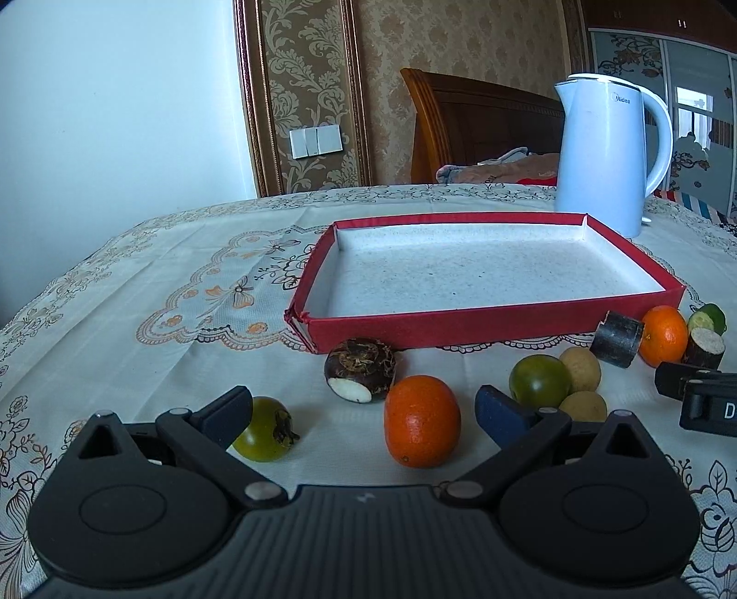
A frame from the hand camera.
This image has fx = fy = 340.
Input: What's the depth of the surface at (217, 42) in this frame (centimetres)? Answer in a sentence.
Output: From where the picture was taken, the surface at (217, 42) is about 70.6 centimetres away.
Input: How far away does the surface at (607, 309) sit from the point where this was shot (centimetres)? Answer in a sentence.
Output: In camera coordinates, the surface at (607, 309) has a depth of 20.9 centimetres.
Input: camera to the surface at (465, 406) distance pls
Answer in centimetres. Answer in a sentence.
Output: Along the camera's viewing axis, the surface at (465, 406) is 18.7 centimetres out.
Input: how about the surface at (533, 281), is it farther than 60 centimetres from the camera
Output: No
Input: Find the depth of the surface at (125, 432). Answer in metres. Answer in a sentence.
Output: The distance between the lens and the surface at (125, 432) is 0.071 metres.
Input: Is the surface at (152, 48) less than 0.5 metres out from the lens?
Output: No
